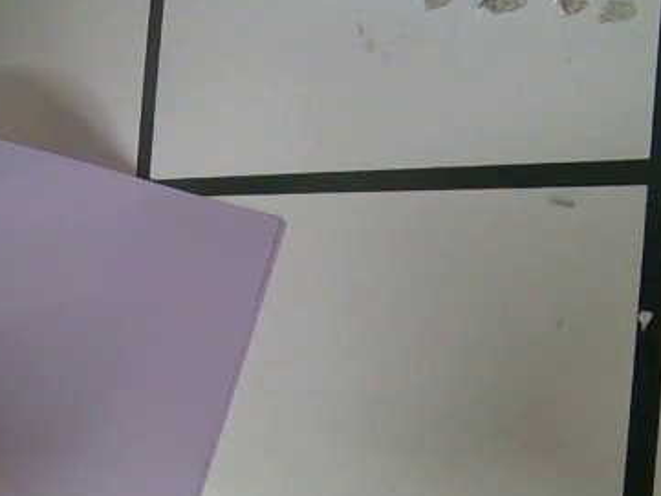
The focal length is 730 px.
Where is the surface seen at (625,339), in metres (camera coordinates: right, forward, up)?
(0.044, 0.115, -0.014)

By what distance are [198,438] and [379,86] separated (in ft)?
0.252

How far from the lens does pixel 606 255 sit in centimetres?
11.8

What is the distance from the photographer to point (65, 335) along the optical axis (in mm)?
156

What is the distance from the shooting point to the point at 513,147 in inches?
4.98

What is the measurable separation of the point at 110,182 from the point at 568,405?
0.103 metres

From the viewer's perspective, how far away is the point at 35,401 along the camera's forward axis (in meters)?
0.157

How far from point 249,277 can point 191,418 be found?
0.032 meters

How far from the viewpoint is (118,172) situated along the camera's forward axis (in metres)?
0.157

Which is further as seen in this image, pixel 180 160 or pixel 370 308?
pixel 180 160

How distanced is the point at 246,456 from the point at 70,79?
0.325 ft

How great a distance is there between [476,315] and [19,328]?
0.102 metres

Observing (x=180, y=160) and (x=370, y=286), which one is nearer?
(x=370, y=286)

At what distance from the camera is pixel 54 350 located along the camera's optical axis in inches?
6.15

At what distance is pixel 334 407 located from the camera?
13.2 centimetres

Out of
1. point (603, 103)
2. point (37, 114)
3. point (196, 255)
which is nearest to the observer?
point (603, 103)

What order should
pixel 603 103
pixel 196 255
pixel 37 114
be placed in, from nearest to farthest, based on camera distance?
1. pixel 603 103
2. pixel 196 255
3. pixel 37 114

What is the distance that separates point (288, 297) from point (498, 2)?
6.3 centimetres

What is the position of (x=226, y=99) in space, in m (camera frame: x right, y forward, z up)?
(-0.022, 0.152, 0.030)

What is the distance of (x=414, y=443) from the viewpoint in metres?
0.126

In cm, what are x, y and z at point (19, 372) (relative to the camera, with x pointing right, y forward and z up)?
(-7.2, 15.8, -2.9)

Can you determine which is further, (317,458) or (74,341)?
(74,341)

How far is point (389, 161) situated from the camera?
13.5 centimetres
